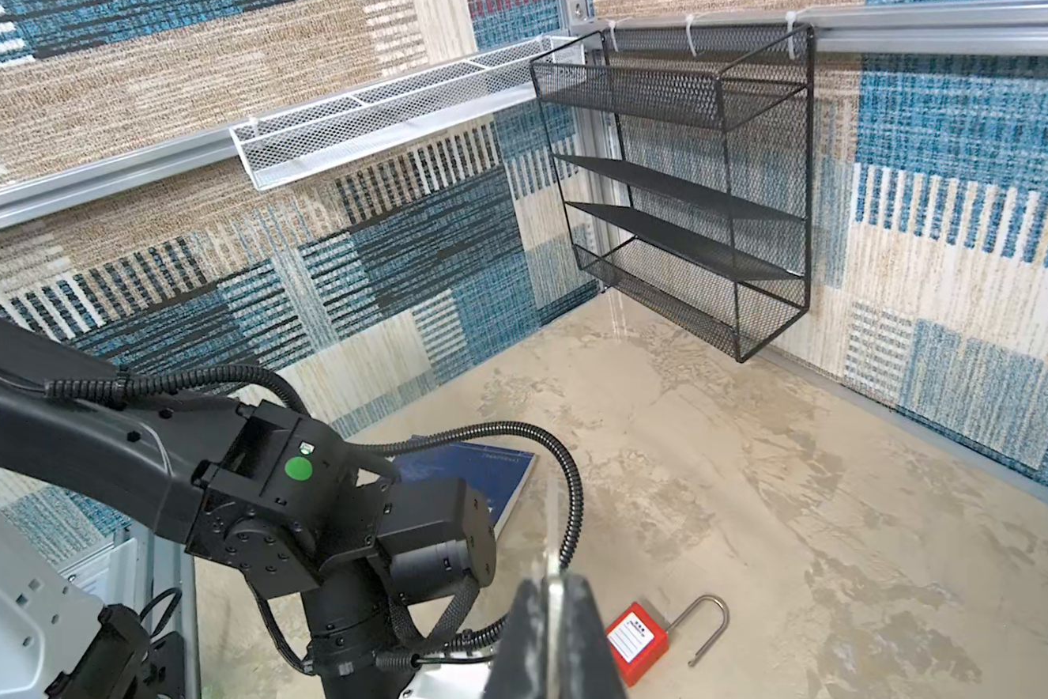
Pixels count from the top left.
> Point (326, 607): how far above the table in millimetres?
194
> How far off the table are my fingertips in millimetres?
382
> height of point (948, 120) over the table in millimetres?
294
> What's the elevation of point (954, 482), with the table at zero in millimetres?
0
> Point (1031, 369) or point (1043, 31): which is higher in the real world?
point (1043, 31)
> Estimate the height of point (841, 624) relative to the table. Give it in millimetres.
0
